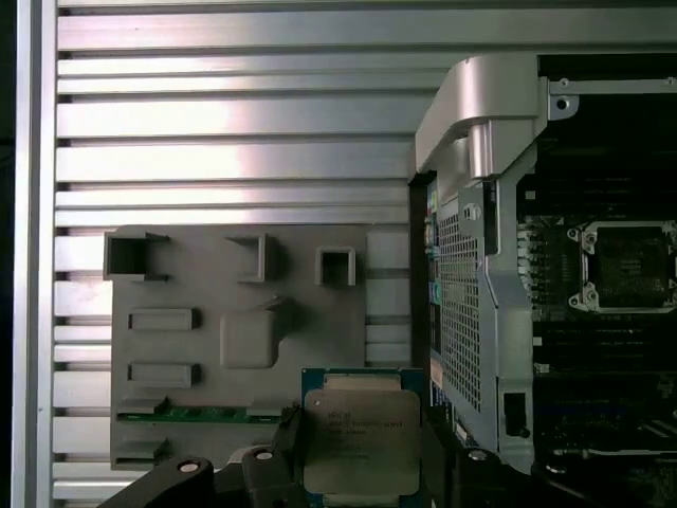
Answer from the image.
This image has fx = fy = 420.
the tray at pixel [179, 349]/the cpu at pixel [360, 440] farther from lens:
tray
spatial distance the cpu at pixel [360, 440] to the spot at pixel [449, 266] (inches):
6.2
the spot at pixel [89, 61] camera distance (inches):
14.8
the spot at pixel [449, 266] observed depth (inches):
11.1
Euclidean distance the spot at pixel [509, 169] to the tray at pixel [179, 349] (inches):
11.6
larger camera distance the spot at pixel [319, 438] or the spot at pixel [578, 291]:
spot at pixel [578, 291]
